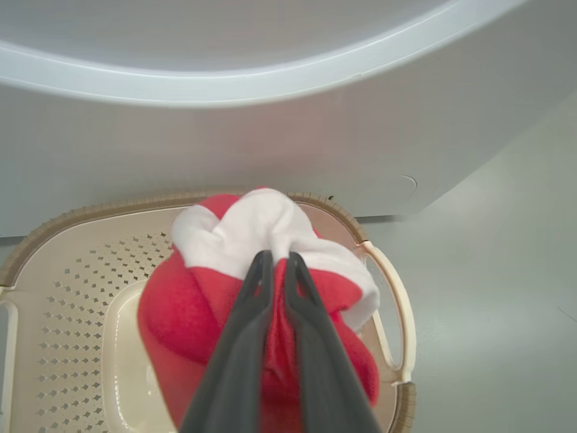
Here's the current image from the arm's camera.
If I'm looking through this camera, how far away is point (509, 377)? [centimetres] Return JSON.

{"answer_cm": 37.5}

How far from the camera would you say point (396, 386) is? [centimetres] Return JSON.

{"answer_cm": 18.9}

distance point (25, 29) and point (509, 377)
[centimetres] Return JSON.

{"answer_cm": 56.4}

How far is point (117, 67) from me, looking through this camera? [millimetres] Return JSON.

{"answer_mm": 165}

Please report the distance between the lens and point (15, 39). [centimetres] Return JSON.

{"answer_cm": 14.1}

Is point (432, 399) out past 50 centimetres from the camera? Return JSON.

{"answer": false}

